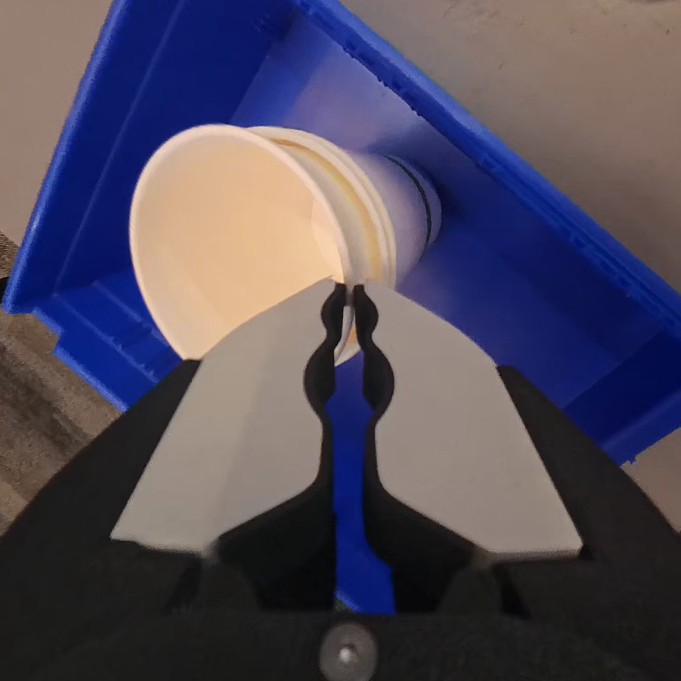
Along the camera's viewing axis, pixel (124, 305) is 29.5 centimetres out.
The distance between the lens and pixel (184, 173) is 15.5 centimetres.
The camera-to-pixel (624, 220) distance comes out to 24.1 centimetres.
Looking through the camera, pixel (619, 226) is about 24.3 centimetres away.
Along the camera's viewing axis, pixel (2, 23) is 30.7 centimetres out.
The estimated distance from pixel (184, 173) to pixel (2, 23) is 27.0 centimetres.
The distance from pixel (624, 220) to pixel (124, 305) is 28.4 centimetres.
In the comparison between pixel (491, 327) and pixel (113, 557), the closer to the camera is pixel (113, 557).
